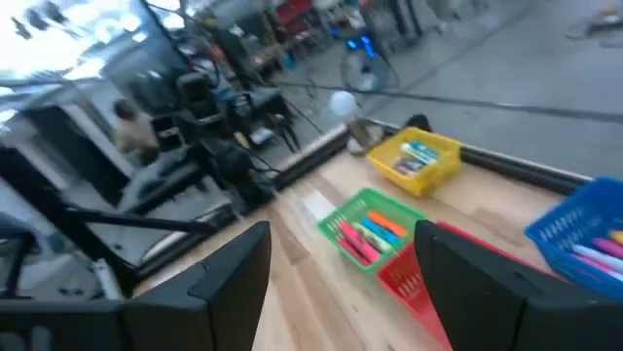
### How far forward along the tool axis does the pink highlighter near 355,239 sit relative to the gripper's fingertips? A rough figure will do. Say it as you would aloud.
Three hundred twenty-two millimetres.

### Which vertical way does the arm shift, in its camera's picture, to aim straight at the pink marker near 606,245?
Down.

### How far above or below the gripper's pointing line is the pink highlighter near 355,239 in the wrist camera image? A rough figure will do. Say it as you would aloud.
Two hundred three millimetres down.

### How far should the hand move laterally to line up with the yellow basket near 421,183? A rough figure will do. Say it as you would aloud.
One hundred sixty-seven millimetres right.

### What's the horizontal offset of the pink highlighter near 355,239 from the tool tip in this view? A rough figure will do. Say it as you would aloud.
Fifty-four millimetres right.

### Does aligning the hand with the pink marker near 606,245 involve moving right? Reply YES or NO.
YES.

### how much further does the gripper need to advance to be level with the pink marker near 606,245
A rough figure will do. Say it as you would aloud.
One hundred eighty-one millimetres.

